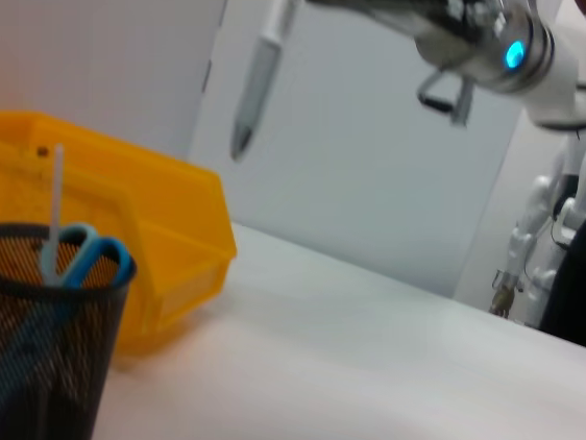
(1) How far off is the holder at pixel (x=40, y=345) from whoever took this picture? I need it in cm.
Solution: 29.1cm.
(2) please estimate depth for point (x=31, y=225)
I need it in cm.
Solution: About 34.3cm.
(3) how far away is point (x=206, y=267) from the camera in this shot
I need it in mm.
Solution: I'd estimate 488mm.
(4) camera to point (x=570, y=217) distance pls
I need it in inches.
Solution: The camera is 71.5in from point (x=570, y=217).
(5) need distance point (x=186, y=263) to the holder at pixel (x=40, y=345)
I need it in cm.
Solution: Roughly 24.8cm.
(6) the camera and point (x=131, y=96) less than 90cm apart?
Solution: yes
